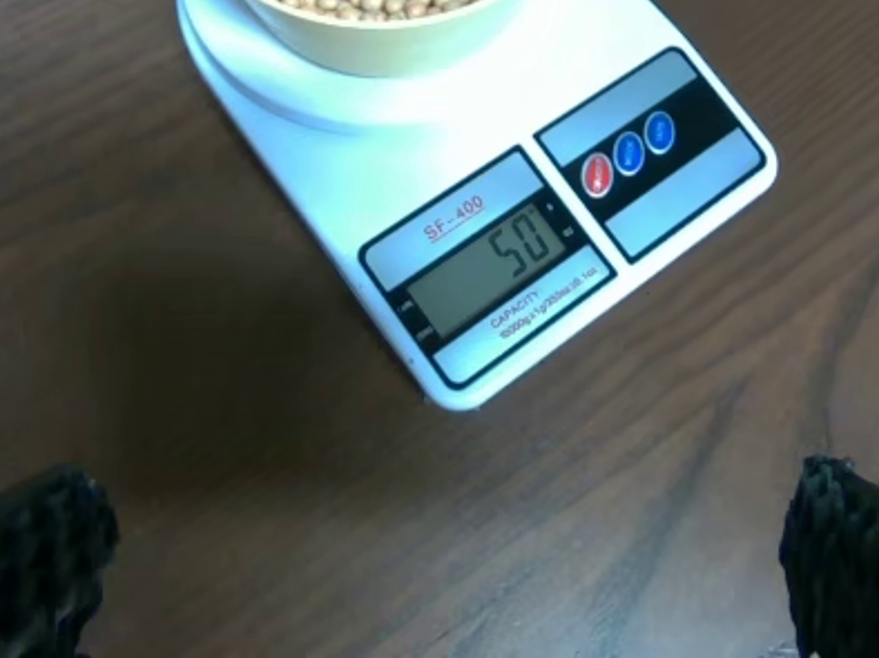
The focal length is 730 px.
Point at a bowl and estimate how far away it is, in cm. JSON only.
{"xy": [411, 45], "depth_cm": 21.5}
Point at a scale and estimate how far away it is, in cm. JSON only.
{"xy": [505, 181], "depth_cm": 24.5}
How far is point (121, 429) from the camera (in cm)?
23.1
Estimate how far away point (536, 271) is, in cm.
23.8
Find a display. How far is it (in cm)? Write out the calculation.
Position in the image: (516, 248)
Opposite edges: (425, 313), (549, 225)
Apparent size = √((549 - 425)² + (313 - 225)²) = 152 px
Actual size ≈ 5.1 cm
Distance from the camera = focal length · actual size / apparent size = 730 · 5.1 / 152 = 24.5 cm
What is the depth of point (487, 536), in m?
0.23
